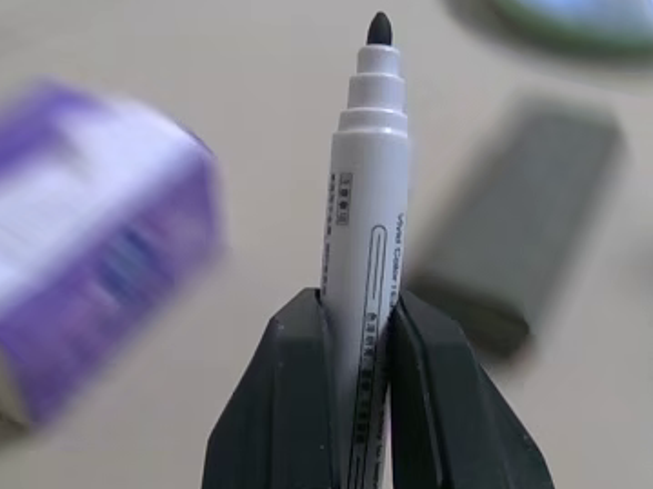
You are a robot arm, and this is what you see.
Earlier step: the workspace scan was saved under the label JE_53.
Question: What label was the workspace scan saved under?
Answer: JE_53

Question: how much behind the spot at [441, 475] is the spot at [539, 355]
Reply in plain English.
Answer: Behind the spot at [441, 475], at a greater camera distance, sits the spot at [539, 355], by 21.5 cm.

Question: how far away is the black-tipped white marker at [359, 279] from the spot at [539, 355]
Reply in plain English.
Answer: The 3D distance between the spot at [539, 355] and the black-tipped white marker at [359, 279] comes to 20.3 cm.

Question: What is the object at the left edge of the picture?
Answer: It is a blurry purple and white box or carton.

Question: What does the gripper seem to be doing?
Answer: It seems to be holding or picking up a marker.

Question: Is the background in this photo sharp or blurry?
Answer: Blurry

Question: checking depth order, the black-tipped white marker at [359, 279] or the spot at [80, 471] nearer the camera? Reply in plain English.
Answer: From the camera's viewpoint, the closer of the black-tipped white marker at [359, 279] and the spot at [80, 471] is the black-tipped white marker at [359, 279].

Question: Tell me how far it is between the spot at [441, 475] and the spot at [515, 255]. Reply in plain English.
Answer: The real-world distance between the spot at [441, 475] and the spot at [515, 255] is approximately 21.8 cm.

